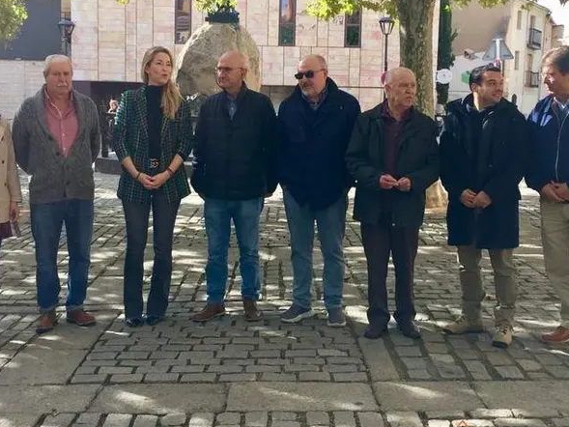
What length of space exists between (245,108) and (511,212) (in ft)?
6.66

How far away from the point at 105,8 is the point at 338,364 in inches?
1144

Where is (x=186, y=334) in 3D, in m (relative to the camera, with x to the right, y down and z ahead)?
(-0.70, 0.87, 5.09)

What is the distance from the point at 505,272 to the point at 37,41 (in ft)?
109

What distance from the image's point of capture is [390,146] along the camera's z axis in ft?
16.2

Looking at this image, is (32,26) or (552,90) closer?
(552,90)

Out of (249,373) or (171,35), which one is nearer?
(249,373)

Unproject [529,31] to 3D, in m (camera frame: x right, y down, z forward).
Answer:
(15.95, -11.84, 46.08)

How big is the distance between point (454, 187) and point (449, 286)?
1.79m

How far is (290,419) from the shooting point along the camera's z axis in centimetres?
363

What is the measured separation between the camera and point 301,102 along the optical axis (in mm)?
5209

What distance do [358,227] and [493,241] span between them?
15.7ft

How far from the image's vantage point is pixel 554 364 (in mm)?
4475

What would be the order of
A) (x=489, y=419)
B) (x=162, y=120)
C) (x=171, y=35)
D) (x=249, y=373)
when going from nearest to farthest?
(x=489, y=419) → (x=249, y=373) → (x=162, y=120) → (x=171, y=35)

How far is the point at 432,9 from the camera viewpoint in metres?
10.3

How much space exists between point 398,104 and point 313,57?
74 centimetres

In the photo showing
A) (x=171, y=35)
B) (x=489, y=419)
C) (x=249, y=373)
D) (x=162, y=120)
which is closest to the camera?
(x=489, y=419)

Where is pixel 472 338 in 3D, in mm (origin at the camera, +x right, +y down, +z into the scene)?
(1320, 876, 5025)

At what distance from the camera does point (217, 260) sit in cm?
544

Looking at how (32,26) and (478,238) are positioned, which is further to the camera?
(32,26)

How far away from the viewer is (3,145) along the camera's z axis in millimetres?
5003

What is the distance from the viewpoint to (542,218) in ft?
16.1

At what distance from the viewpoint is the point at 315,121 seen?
516 centimetres
